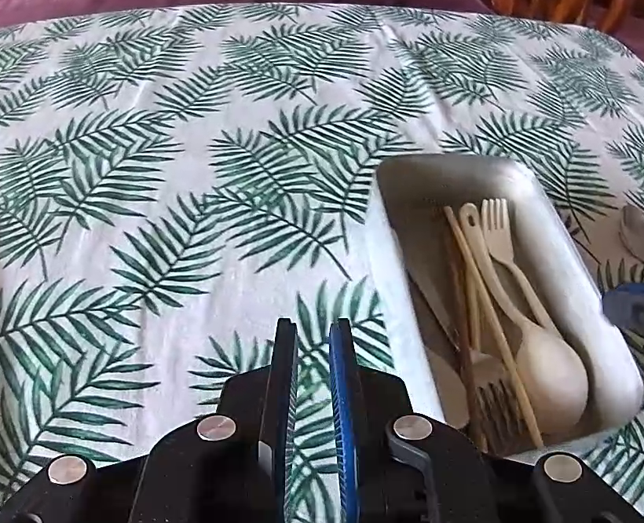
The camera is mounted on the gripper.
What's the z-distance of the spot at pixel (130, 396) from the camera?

roughly 24.9 cm

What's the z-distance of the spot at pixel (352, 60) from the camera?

roughly 51.9 cm

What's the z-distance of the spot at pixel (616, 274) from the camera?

roughly 33.7 cm

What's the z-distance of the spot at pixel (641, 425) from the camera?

roughly 25.3 cm

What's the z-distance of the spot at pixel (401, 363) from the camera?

roughly 25.4 cm

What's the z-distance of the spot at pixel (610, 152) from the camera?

roughly 45.1 cm

